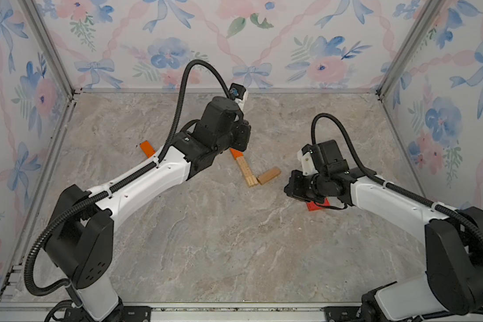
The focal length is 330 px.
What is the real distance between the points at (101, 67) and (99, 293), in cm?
81.8
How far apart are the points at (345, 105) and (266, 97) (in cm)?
28.4
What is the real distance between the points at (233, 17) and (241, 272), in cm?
74.7
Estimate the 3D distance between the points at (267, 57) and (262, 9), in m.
0.190
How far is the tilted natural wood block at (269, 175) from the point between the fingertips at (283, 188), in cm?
9.0
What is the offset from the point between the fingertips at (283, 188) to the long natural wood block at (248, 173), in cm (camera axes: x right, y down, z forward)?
-9.0, -3.0, 8.2
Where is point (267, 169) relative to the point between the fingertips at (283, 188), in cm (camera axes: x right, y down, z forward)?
-2.9, -4.1, 10.0
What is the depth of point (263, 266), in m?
0.846
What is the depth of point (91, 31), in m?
1.072
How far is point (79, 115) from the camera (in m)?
1.162
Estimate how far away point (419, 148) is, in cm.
106.9
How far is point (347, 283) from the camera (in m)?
0.819
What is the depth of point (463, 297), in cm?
43.4
